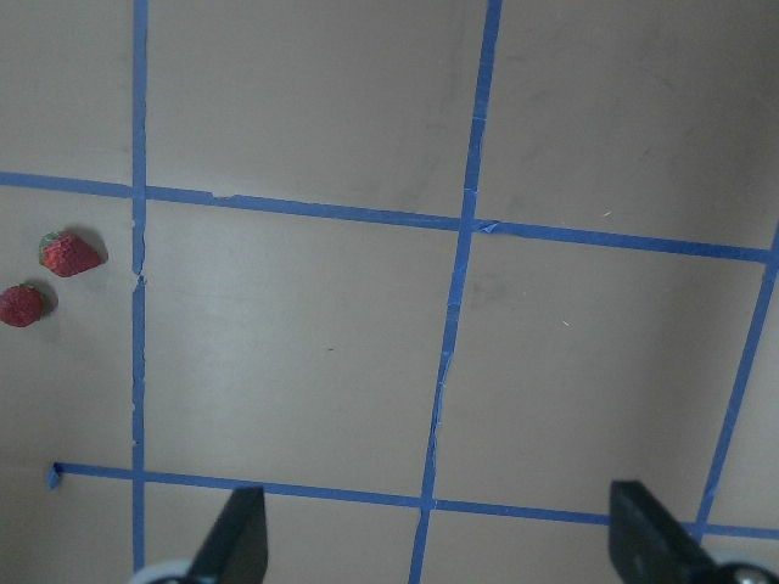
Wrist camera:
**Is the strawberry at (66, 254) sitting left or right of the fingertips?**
left

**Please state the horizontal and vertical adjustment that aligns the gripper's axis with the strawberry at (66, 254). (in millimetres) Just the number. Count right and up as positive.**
(-245, 60)

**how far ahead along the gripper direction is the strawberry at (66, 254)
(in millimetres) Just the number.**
244

